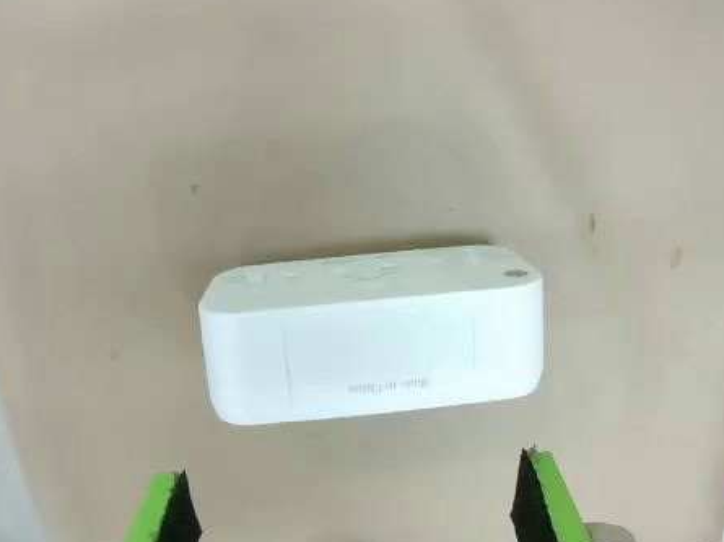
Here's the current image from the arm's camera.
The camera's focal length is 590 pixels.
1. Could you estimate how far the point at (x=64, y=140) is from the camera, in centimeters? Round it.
25 cm
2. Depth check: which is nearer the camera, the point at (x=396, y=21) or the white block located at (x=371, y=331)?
the white block located at (x=371, y=331)
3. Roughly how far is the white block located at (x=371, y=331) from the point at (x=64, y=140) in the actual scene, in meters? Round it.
0.17 m
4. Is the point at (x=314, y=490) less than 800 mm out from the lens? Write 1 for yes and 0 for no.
1
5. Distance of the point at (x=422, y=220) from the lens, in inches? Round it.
11 in
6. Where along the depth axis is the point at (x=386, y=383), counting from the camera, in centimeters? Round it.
22 cm
